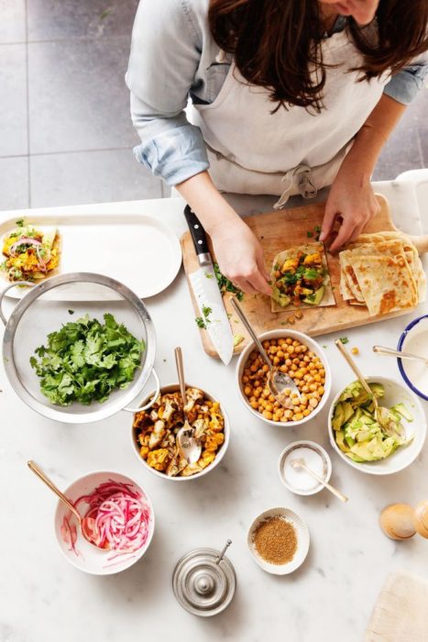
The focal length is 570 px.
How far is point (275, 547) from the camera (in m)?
1.339
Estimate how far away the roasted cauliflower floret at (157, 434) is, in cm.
131.9
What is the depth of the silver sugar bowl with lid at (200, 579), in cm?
132.1
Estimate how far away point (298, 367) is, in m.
1.371
